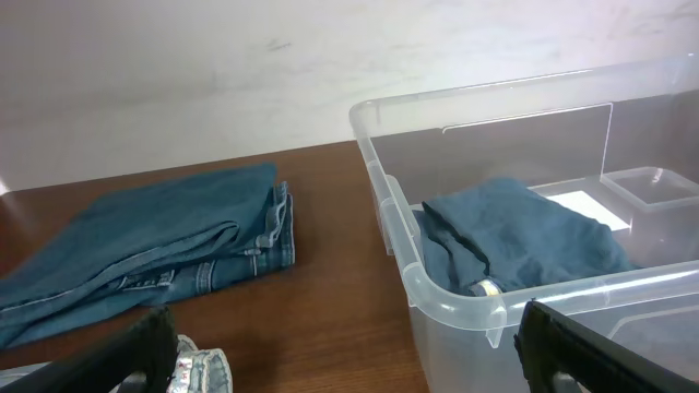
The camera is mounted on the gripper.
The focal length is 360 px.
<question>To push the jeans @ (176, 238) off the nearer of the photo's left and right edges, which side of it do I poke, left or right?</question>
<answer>Right</answer>
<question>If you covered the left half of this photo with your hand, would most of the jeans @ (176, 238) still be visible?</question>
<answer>No</answer>
